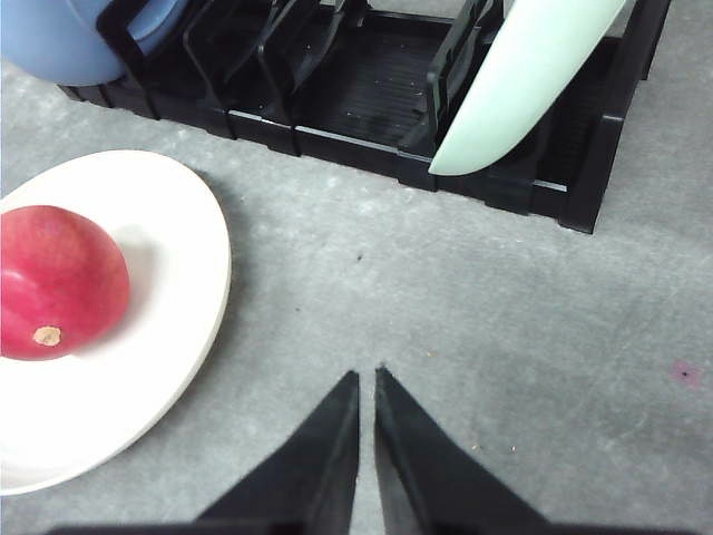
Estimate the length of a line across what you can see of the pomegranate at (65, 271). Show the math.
Real span ≈ 7.3 cm
Edges: (65, 210), (65, 354)
Apparent span = 354 - 210 = 144 px
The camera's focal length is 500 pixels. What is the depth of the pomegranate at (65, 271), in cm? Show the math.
Depth = focal length · real span / apparent span = 500 · 7.3 / 144 = 25.3 cm
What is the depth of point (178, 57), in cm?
35.5
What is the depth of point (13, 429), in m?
0.267
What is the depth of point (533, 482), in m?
0.203
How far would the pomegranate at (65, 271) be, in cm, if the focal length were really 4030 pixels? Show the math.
Depth = focal length · real span / apparent span = 4030 · 7.3 / 144 = 204.3 cm
